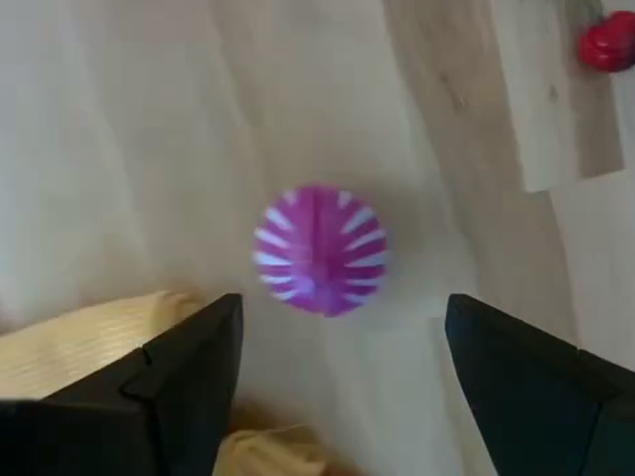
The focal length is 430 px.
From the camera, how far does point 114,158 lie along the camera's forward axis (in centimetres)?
19.5

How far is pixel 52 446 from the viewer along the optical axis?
0.125 ft

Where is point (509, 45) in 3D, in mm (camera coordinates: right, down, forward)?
(81, -81, 180)

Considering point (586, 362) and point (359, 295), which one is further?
point (359, 295)

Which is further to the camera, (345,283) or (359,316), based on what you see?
(359,316)

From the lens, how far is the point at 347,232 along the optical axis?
0.519ft

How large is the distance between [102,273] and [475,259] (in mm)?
176

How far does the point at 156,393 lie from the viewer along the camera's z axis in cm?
6.0

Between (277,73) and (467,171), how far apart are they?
0.094 metres

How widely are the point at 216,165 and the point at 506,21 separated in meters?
0.138

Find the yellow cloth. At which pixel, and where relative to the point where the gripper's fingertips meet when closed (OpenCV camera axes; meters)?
(36, 357), offset (-0.130, 0.031, 0.071)

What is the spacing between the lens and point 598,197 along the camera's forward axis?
18.9 centimetres

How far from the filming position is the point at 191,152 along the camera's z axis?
194mm

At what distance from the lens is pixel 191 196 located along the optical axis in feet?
0.646

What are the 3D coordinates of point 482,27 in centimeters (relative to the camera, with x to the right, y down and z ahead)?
(6.9, -8.8, 17.9)

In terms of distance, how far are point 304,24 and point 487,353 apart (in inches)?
6.07

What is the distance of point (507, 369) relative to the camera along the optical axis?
0.265 ft

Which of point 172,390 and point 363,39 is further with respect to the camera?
point 363,39
